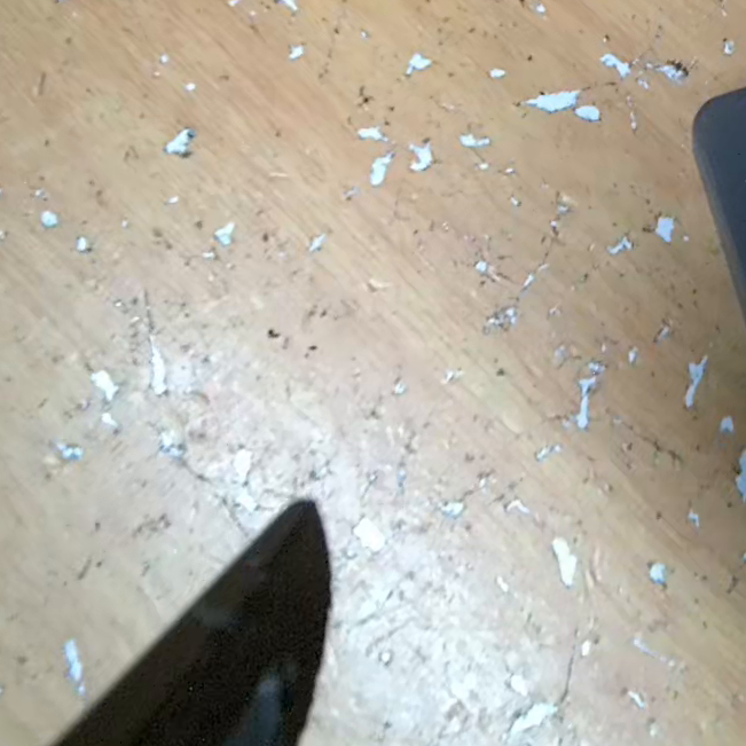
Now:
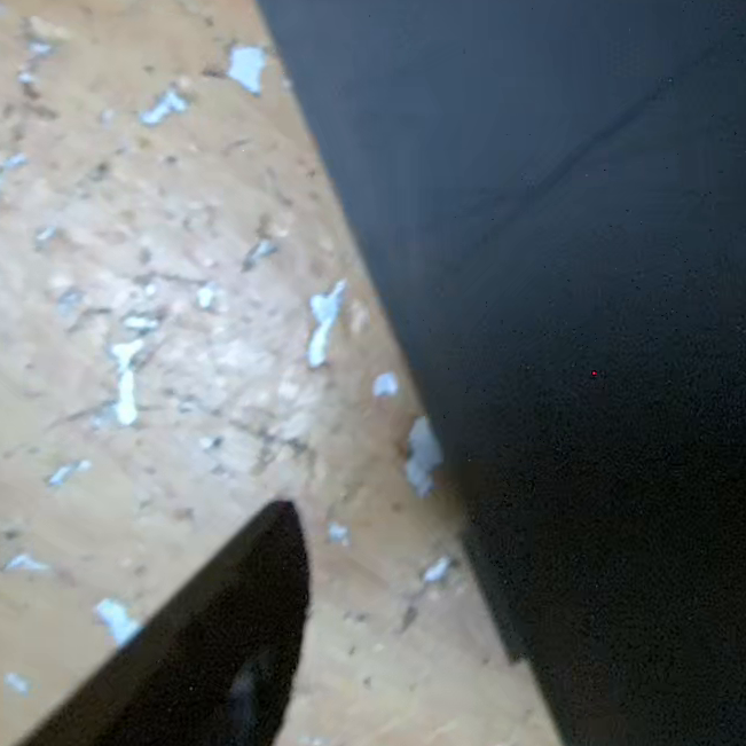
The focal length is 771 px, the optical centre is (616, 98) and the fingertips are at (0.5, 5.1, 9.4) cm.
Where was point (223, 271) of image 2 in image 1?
[642, 342]
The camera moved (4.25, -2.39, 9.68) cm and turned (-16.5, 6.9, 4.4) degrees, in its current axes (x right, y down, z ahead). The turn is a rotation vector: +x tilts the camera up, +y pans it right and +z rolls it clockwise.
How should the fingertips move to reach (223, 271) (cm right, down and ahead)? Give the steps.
Match in image 1: (642, 342)
Lens distortion: small
Without the rotation = (642, 342) rotated by (16.5, -6.9, -4.4) degrees = (559, 113)
Disparity in x = 559 - 223 = 336 px
Pixels from centre = 559 - 616 = -57 px
Depth = (focal length * move right - pixels from centre * move ahead) / disparity = (771 * 4.25 - (-57) * 9.68) / 336 = (3276.75 - (-551.76)) / 336 = 3828.51 / 336 = 11.4 cm
Right of the camera: about -5.8 cm
Down from the camera: about 2.4 cm
Offset = (right, down, depth) - fingertips = (-5.8, 2.4, 11.4) - (0.5, 5.1, 9.4) = (-6.3, -2.7, 2.0) cm
Would the fingertips close on that exact spot? no
